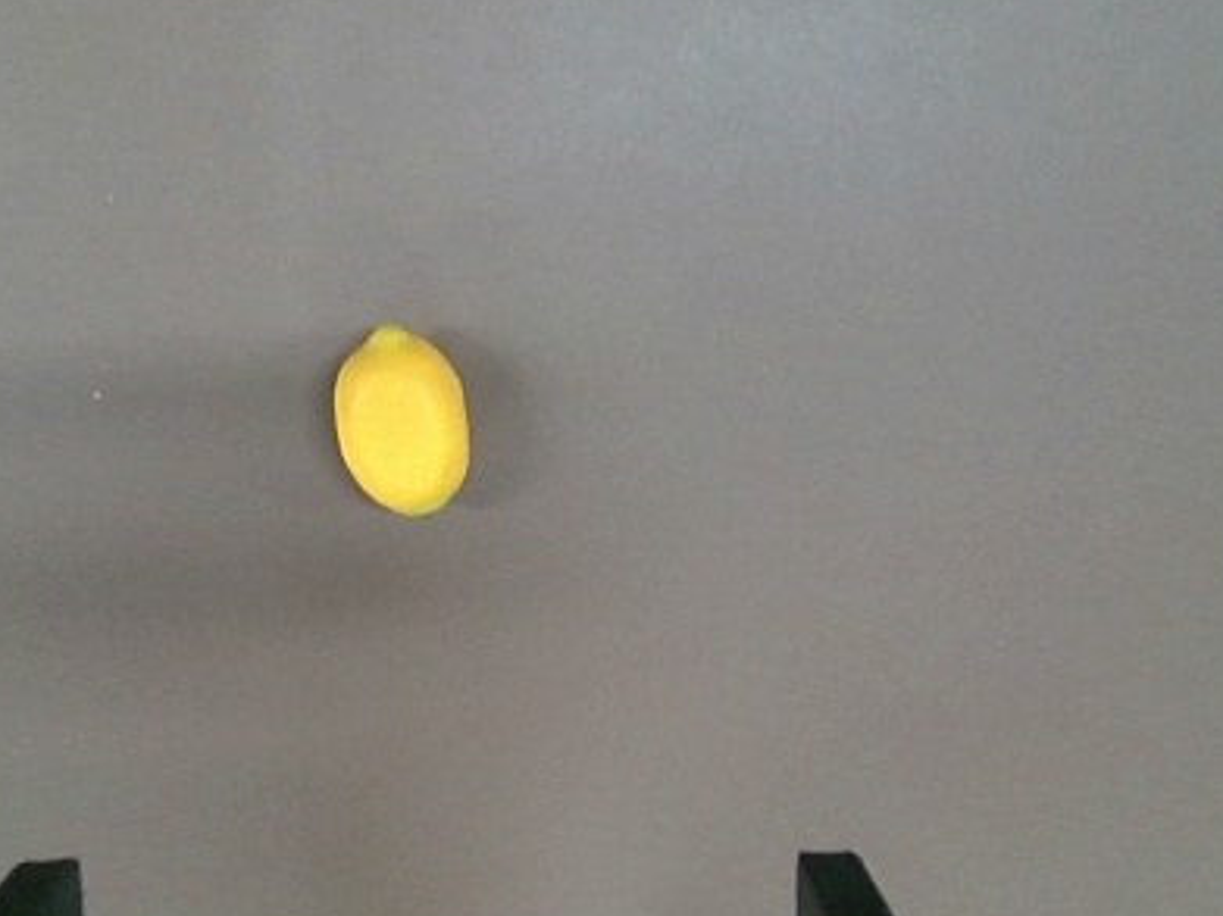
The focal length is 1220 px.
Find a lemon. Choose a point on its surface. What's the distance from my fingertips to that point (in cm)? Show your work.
Where the fingertips would meet: pixel (441, 876), depth: about 16.4 cm
Lemon: pixel (401, 426), depth: about 55.1 cm
Ahead = object depth - fingertip depth = 55.1 - 16.4 = 38.7 cm
Right of the fingertips: about -4.3 cm
Down from the fingertips: about -6.4 cm
Straight-line distance = sqrt(ahead^2 + right^2 + down^2) = sqrt(38.7^2 + (-4.3)^2 + (-6.4)^2) = 39.5 cm
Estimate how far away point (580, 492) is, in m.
0.611
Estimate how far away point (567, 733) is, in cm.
63.8
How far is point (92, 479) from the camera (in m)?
0.615
